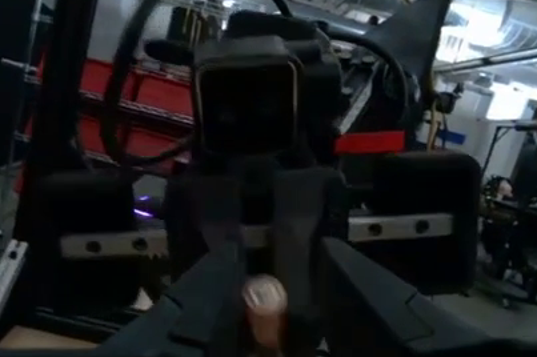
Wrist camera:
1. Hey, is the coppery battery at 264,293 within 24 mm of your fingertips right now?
yes
